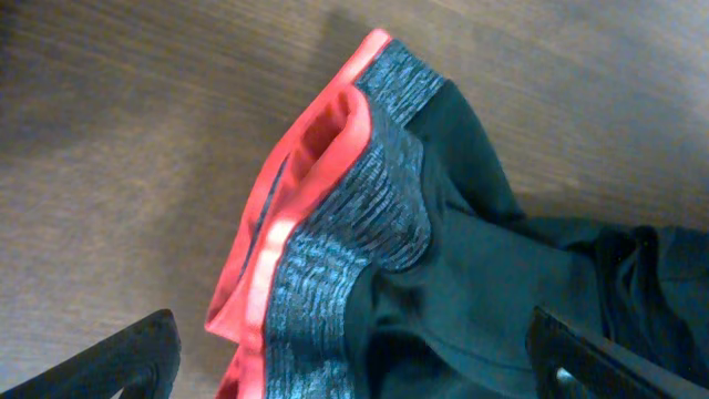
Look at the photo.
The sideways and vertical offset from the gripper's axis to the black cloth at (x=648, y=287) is 19.3 cm right and 8.2 cm down.
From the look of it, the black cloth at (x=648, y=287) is 23.4 cm from the camera.
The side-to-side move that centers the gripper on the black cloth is 19.3 cm right.
